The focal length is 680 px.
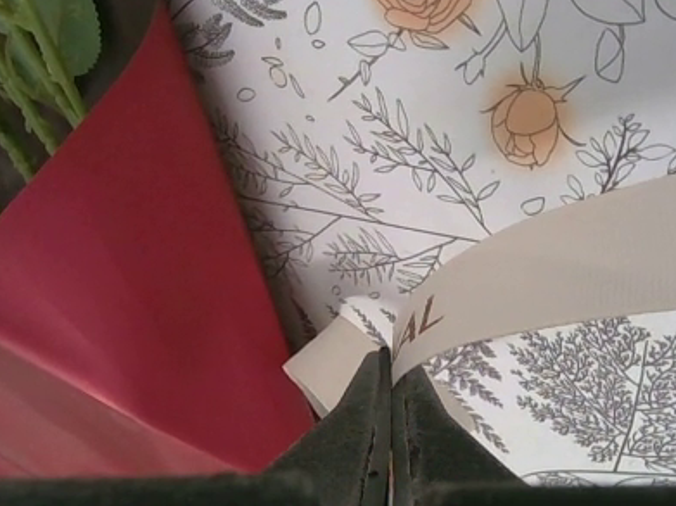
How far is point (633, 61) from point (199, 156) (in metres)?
0.129

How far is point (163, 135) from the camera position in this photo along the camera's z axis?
7.89 inches

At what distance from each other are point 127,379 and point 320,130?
0.099 metres

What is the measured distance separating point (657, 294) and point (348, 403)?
0.053 meters

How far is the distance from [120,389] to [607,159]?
159 mm

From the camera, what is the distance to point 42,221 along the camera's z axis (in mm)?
193

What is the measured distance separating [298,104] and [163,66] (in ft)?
0.132

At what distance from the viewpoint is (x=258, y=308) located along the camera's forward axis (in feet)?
0.768

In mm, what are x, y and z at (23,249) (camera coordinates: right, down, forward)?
(-85, -1, 194)

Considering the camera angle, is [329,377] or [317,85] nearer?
[317,85]

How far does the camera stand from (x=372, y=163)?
0.183m

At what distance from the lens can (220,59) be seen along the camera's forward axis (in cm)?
20.1

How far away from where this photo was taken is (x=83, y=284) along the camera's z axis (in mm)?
202

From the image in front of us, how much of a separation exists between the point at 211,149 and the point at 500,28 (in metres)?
0.105

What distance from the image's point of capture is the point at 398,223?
0.622 feet

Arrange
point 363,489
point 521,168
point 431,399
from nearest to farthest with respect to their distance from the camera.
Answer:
point 363,489
point 431,399
point 521,168

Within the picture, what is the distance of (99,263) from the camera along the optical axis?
7.95 inches

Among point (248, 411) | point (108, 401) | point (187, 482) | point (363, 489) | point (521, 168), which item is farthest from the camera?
point (248, 411)

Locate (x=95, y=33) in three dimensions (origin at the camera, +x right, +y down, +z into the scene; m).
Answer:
(-0.076, -0.070, 0.226)

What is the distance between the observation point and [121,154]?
0.638 ft

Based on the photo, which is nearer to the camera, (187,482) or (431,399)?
(187,482)

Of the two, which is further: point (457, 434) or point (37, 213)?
point (37, 213)

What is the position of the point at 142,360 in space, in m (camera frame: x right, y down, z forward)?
(-0.060, 0.034, 0.217)
